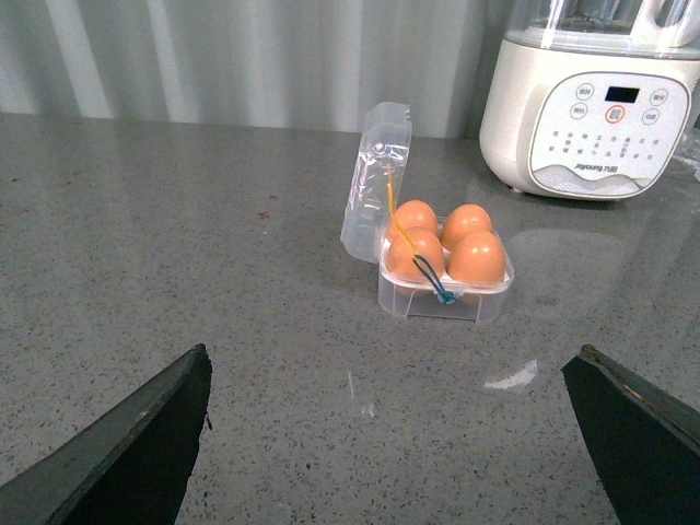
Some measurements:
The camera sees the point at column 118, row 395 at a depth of 0.25 metres.
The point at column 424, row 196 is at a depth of 0.53 metres.
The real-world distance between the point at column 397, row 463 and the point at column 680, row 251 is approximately 0.40 metres.
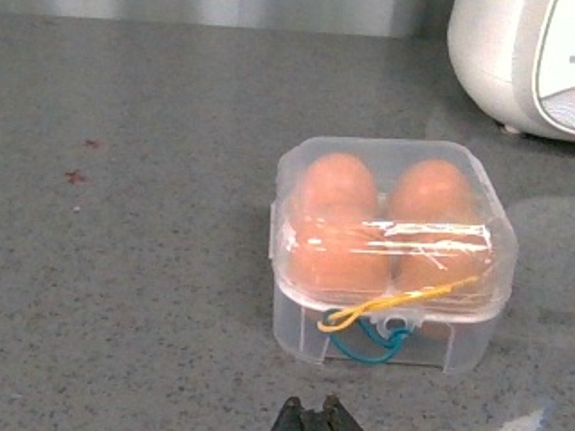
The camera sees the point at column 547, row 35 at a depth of 0.46 metres.
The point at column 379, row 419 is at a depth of 0.28 metres.
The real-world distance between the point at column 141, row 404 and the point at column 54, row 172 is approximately 0.21 metres.
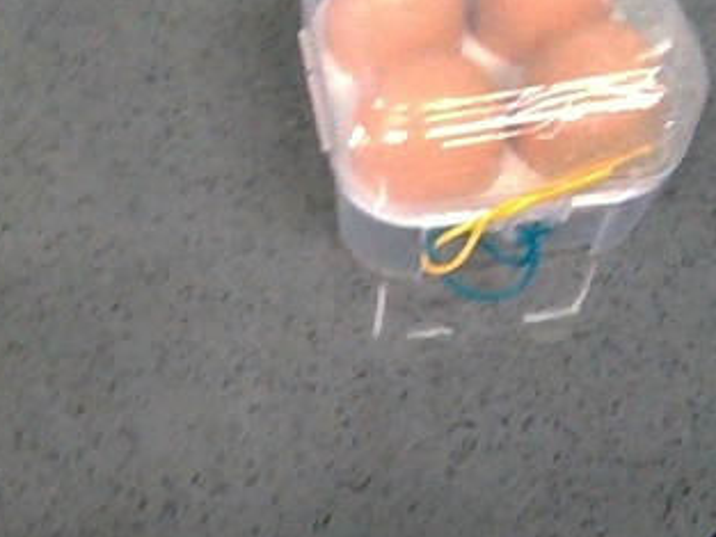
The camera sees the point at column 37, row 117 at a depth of 0.31 metres.
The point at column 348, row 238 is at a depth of 0.28 metres.
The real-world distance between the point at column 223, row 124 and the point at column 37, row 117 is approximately 0.06 metres.
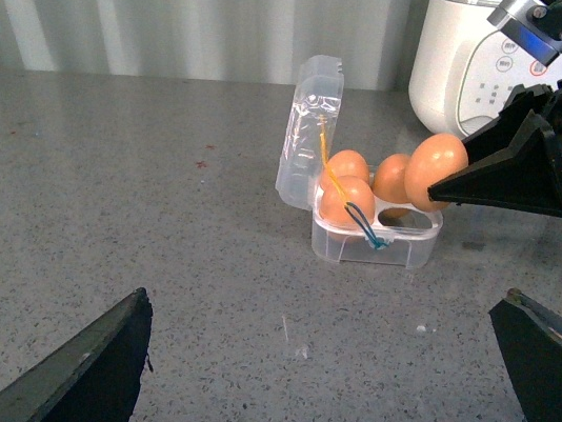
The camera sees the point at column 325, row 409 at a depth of 0.22 metres.
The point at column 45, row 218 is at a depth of 0.36 metres.
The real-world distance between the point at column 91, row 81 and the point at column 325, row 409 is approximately 0.68 metres.
